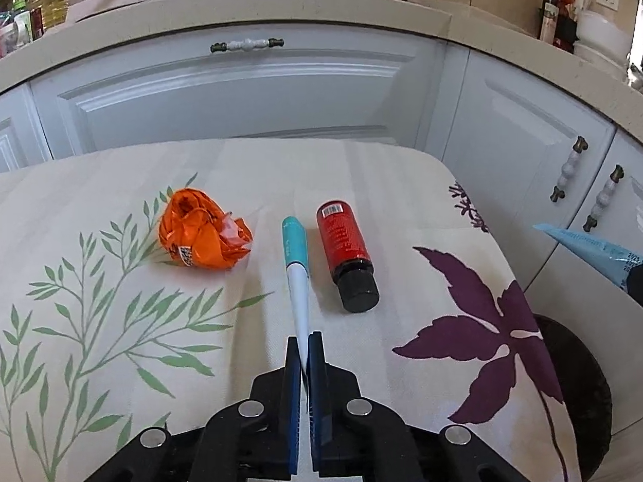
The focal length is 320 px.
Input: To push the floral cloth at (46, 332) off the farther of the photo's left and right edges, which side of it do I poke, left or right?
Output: Left.
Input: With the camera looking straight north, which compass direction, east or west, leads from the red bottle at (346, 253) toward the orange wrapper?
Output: West.
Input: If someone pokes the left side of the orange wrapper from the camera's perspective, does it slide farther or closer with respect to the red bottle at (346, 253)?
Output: Closer.
